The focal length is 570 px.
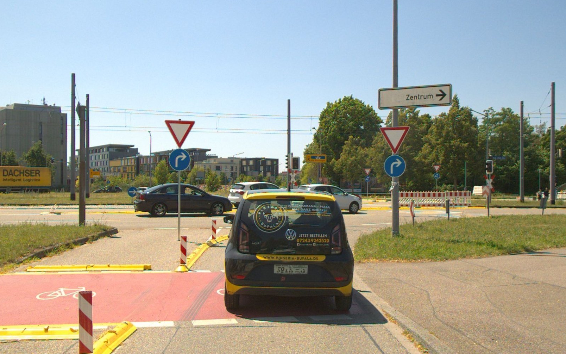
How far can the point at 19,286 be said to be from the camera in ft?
28.0

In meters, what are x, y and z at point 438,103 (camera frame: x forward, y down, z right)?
(15.74, -1.93, 4.27)

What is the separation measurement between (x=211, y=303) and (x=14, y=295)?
2.81 meters

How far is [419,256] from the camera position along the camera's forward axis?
1258cm

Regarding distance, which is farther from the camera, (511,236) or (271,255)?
(511,236)

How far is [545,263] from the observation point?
11136 millimetres

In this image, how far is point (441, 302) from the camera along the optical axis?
24.5 ft

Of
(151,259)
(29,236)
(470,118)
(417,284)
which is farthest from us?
(470,118)

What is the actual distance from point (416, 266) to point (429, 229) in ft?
22.5

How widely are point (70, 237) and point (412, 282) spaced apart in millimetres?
8896

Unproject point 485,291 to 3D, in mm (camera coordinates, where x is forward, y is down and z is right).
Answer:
(8234, 1568, 2918)

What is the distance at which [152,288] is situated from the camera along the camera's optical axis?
8268mm

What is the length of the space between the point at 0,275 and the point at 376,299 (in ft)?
20.1

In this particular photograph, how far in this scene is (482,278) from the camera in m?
9.37

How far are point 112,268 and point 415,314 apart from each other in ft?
19.5

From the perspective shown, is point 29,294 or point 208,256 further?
point 208,256

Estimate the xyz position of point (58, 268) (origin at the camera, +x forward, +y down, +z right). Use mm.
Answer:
(10165, 1581, -4058)

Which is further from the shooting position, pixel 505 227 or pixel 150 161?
pixel 505 227

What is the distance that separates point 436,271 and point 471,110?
59.1m

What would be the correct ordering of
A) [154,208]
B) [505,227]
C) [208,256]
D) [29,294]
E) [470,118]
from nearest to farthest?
[29,294]
[208,256]
[505,227]
[154,208]
[470,118]

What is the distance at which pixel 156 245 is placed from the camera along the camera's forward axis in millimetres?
14398

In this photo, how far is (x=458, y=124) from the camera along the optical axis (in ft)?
228

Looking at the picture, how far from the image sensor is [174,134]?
15.9 m
